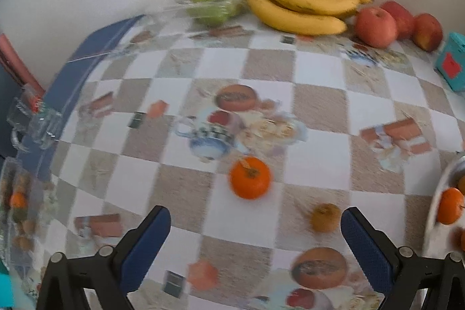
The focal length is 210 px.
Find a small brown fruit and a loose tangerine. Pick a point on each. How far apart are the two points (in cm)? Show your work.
Small brown fruit: pixel (324, 218), depth ~ 15.1 cm
Loose tangerine: pixel (249, 182), depth ~ 16.2 cm
Gap in the image plane ~ 6.6 cm
Depth gap = 16.2 - 15.1 = 1.1 cm
Total distance = sqrt(gap in the image plane**2 + depth gap**2) = sqrt(6.6**2 + 1.1**2) = 6.7 cm
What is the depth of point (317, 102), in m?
0.223
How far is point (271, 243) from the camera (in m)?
0.165
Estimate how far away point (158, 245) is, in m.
0.086
